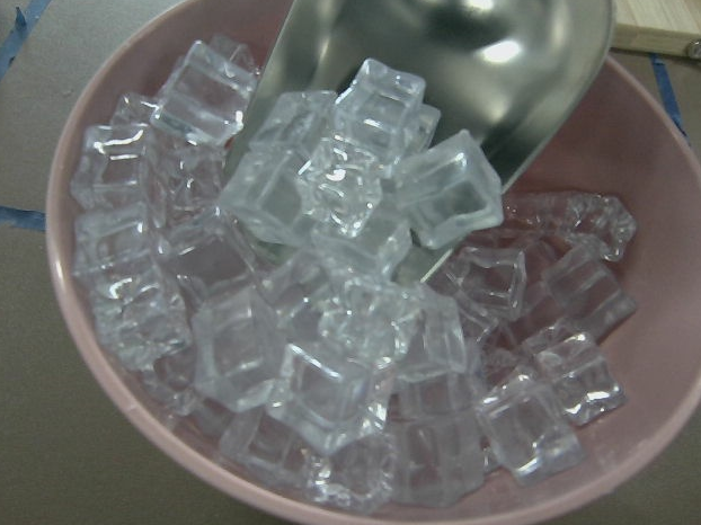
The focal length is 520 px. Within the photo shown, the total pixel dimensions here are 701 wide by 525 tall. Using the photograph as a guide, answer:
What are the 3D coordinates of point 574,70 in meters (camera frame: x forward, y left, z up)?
(0.171, -0.073, 0.062)

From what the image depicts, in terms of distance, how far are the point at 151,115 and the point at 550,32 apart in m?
0.14

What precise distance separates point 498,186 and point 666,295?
0.08 metres

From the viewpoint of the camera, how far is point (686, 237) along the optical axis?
0.19 m

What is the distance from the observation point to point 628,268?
0.667 ft

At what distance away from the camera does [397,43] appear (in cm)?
17.6

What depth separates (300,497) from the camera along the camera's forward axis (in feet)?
0.40

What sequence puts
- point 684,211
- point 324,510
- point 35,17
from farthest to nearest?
point 35,17, point 684,211, point 324,510

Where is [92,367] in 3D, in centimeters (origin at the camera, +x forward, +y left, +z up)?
(12.5, 6.2, -2.5)

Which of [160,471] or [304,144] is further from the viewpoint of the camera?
[160,471]

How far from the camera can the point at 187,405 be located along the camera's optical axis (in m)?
0.14

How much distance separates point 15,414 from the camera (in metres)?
0.20

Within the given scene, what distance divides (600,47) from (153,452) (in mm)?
216

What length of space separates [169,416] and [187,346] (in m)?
0.02

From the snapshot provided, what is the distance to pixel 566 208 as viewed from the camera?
0.725ft

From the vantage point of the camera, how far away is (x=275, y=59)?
178 millimetres

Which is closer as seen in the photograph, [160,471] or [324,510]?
[324,510]

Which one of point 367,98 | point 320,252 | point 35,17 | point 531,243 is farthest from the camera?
point 35,17

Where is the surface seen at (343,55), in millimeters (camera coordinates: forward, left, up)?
(177, 2, 70)

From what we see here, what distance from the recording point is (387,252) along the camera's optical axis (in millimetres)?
147

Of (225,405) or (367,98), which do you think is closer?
(225,405)

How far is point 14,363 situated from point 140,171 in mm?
110

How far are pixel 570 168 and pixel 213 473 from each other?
0.19 meters
